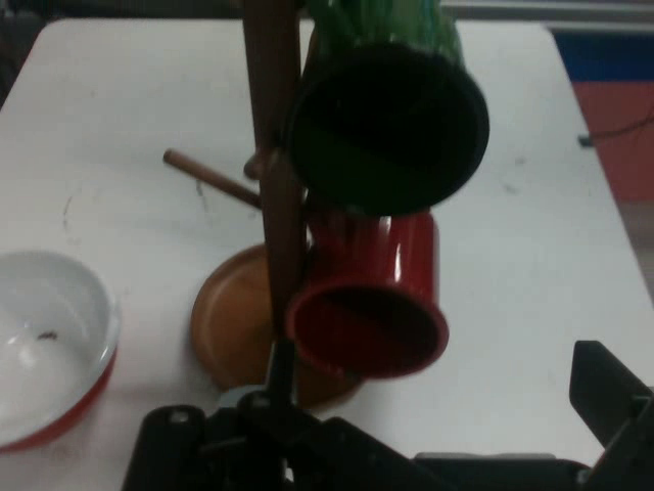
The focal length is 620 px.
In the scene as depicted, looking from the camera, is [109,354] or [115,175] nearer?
[109,354]

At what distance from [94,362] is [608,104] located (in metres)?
1.026

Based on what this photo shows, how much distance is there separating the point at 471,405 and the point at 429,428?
3.5 cm

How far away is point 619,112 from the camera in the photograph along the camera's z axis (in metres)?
1.128

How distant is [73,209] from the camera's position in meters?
0.553

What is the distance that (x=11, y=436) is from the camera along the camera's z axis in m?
0.350

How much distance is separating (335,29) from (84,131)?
43.9cm

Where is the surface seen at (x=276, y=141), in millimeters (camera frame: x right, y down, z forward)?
(-25, -51, 302)

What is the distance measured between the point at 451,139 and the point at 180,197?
1.065 ft

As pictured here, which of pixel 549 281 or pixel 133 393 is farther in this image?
pixel 549 281

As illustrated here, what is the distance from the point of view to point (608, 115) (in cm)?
113.0

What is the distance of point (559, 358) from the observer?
0.463 m

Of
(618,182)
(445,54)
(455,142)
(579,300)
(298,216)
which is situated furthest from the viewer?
(618,182)

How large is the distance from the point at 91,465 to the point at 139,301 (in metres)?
0.130

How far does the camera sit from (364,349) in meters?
0.424

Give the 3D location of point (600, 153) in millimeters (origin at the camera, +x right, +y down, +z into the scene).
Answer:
(528, -176, 1208)

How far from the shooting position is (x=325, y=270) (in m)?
0.357

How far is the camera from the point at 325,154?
0.317 m

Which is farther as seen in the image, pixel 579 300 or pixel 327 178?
pixel 579 300

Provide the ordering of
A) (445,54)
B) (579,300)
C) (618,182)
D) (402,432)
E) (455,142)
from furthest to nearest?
(618,182)
(579,300)
(402,432)
(455,142)
(445,54)

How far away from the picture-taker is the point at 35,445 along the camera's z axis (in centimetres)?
39.4

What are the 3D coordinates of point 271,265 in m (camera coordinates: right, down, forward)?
(-0.036, 0.013, 0.389)

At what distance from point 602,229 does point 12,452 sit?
1.603ft
